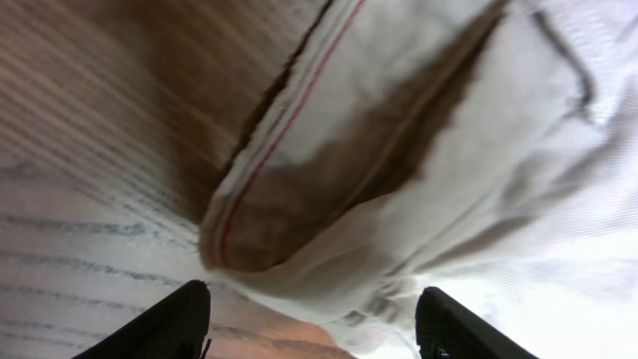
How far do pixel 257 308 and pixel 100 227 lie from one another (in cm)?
6.0

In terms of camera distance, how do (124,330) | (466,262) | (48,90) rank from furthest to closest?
(466,262) > (48,90) > (124,330)

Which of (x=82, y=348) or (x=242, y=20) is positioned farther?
(x=82, y=348)

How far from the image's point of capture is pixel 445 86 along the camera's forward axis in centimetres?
9.5

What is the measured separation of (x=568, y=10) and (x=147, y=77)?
0.359ft

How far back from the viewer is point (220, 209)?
10.3cm

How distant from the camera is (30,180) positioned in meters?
0.09

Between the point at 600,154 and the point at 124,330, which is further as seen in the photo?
the point at 600,154

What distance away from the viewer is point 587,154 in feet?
0.34

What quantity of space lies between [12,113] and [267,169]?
6.6cm

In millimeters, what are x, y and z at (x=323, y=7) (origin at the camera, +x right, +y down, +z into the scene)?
(1, -46, 91)

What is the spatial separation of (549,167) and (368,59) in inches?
2.55

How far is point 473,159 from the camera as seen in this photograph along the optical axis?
9.9 centimetres

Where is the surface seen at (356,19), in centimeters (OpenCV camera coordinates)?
(1.0, -4.3, 9.1)

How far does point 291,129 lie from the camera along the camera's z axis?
0.10m

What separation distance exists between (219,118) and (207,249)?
40mm

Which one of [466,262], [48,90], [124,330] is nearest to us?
[124,330]

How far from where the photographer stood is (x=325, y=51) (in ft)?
0.30

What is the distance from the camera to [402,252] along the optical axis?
0.330 ft

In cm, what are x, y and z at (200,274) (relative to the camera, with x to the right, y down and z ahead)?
(-4.0, 3.2, 11.6)

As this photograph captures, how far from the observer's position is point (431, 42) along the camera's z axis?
0.303 feet

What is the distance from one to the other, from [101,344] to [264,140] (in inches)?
2.36

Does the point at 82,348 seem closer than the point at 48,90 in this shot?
No
